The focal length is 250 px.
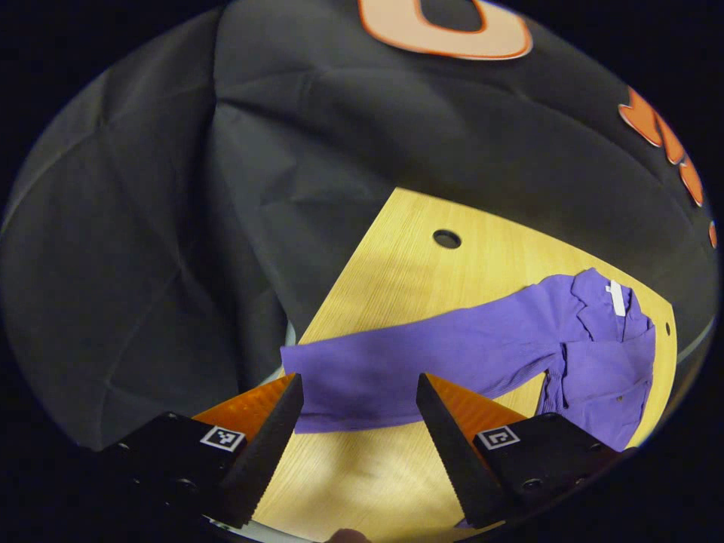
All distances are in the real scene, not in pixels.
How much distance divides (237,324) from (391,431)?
69.0 centimetres

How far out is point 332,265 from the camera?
704 mm

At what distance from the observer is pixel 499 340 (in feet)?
0.950

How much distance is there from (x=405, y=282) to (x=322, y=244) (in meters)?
0.368

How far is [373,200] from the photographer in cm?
57.0

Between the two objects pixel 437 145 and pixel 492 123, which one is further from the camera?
pixel 437 145

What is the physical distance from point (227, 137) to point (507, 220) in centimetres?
67.5

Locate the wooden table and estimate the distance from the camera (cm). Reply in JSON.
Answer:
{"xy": [402, 249], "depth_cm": 40.1}

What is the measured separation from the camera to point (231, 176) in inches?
18.85

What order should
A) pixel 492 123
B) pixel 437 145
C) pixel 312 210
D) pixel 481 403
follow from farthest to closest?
pixel 312 210 → pixel 437 145 → pixel 492 123 → pixel 481 403

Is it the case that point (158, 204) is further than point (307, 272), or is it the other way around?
point (307, 272)

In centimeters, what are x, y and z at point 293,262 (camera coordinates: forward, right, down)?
(69.5, -20.2, -3.3)

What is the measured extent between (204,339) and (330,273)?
45.0 centimetres

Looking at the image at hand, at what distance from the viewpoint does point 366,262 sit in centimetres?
37.9

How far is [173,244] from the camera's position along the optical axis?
41.5cm

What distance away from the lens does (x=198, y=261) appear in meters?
0.516

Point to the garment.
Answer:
(598, 354)

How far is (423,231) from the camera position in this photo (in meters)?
0.432

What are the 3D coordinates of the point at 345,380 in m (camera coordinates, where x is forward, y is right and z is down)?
(0.248, -0.019, 0.140)
